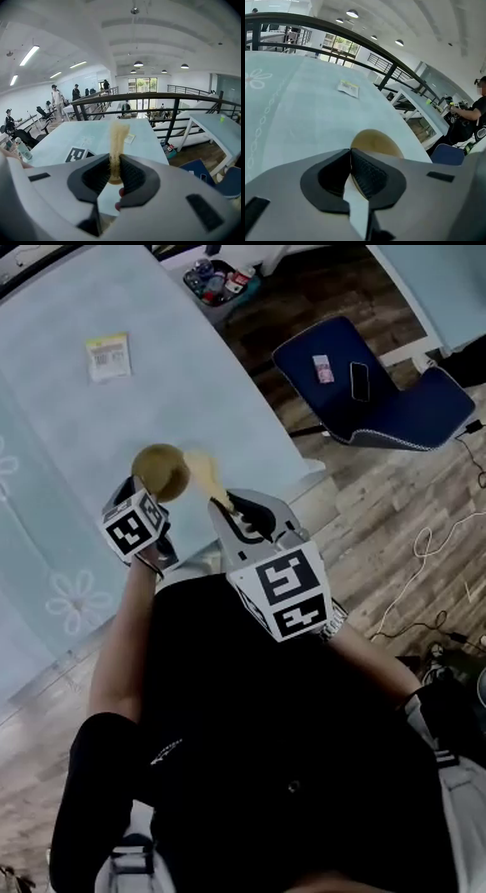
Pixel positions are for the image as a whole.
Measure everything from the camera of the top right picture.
<question>Measure the straight-line distance from the spot at (416, 100) to the bowl at (378, 143).</question>
<answer>about 114.0 centimeters</answer>
<question>How long would a straight line from the spot at (350, 69) to the spot at (364, 33) be?</question>
<answer>about 676.3 centimeters</answer>
<question>Is the distance from the camera to the spot at (364, 33) smaller than the distance from the camera to the spot at (350, 69)?</question>
<answer>no</answer>
<question>What is the Euclidean distance between the spot at (422, 62) and the spot at (361, 93)?</question>
<answer>about 592.5 centimeters</answer>
<question>Which one is farther, camera-wise: the bowl at (378, 143) or the spot at (416, 100)?</question>
<answer>the spot at (416, 100)</answer>
<question>Range to the spot at (422, 62)?</question>
<answer>about 400.9 centimeters</answer>
